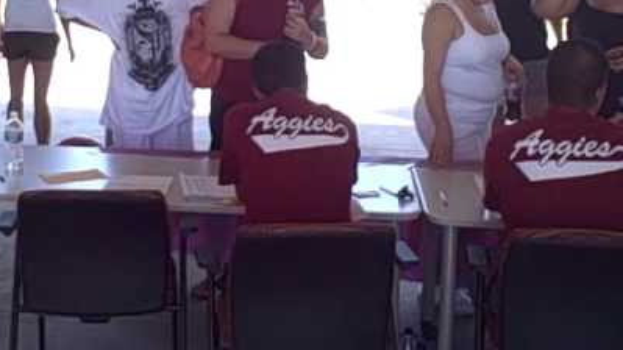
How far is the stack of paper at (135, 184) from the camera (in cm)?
294.3
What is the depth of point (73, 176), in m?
3.016
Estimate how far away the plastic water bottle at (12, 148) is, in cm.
317.4
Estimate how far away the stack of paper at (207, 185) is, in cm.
287.7
